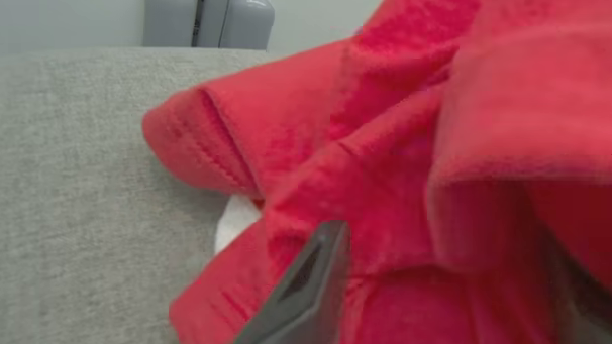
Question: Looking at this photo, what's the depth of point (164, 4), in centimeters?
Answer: 46.3 centimeters

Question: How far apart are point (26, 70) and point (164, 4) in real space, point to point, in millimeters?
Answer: 279 millimeters

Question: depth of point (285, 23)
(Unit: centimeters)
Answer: 51.7 centimeters

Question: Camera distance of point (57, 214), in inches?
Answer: 6.0 inches

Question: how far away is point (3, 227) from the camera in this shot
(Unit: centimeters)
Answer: 15.0 centimeters

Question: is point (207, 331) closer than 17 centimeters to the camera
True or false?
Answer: true

